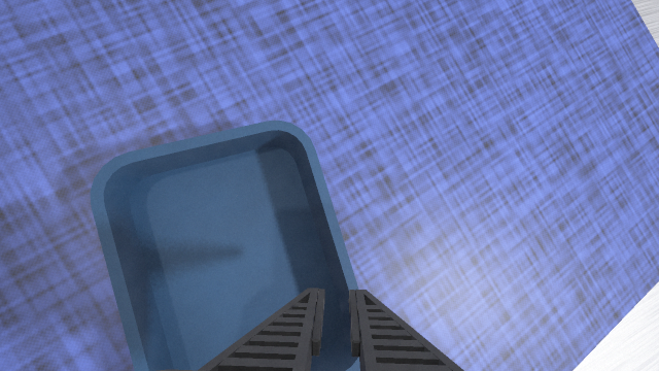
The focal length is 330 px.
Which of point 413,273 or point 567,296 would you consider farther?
point 567,296

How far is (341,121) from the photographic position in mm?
188

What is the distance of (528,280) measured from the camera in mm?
204

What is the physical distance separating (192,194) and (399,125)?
0.12 m

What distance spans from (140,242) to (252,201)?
0.05m

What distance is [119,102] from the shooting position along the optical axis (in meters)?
0.16

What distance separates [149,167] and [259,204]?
52mm

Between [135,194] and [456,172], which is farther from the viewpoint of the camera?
[456,172]

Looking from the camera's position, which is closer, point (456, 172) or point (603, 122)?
point (456, 172)

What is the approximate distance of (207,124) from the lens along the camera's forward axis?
6.67 inches

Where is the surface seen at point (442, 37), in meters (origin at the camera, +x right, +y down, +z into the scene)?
(0.073, -0.095, 0.213)

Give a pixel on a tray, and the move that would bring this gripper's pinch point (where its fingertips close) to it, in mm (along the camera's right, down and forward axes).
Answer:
(220, 243), offset (-56, -10, 44)

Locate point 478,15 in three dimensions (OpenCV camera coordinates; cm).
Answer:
(10.0, -11.4, 22.2)

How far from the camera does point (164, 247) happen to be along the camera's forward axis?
15.4 centimetres

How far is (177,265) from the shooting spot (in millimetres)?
154

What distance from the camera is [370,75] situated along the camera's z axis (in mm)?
196

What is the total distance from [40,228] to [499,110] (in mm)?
259

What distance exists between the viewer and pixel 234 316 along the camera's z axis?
157 millimetres
